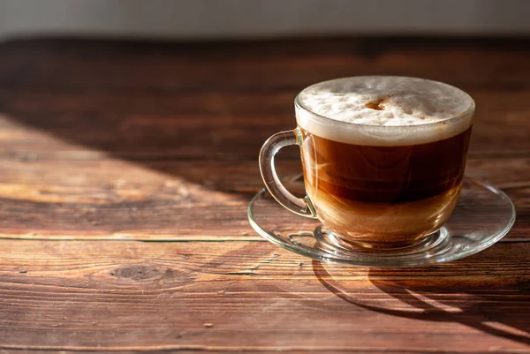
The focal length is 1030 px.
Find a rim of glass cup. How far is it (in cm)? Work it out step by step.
Position in the image: (379, 128)
Endpoints: (294, 103), (474, 109)
Apparent size = sqrt((474 - 294)^2 + (109 - 103)^2) = 180 px
Real size ≈ 9.1 cm
Depth = focal length * real size / apparent size = 1030 * 9.1 / 180 = 52.1 cm
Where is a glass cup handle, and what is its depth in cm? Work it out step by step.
Position in the image: (274, 178)
Endpoints: (272, 136), (294, 213)
Apparent size = sqrt((294 - 272)^2 + (213 - 136)^2) = 80 px
Real size ≈ 4.4 cm
Depth = focal length * real size / apparent size = 1030 * 4.4 / 80 = 56.6 cm
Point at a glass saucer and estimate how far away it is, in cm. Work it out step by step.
Position in the image: (439, 246)
Endpoints: (259, 233), (511, 228)
Apparent size = sqrt((511 - 259)^2 + (233 - 228)^2) = 252 px
Real size ≈ 13.6 cm
Depth = focal length * real size / apparent size = 1030 * 13.6 / 252 = 55.6 cm
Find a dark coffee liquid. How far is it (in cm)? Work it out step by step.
Position in the image: (383, 187)
Endpoints: (306, 187), (461, 184)
Apparent size = sqrt((461 - 306)^2 + (187 - 184)^2) = 155 px
Real size ≈ 7.9 cm
Depth = focal length * real size / apparent size = 1030 * 7.9 / 155 = 52.5 cm
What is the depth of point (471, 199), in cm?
59.2
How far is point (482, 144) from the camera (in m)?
0.736
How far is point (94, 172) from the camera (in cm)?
70.7
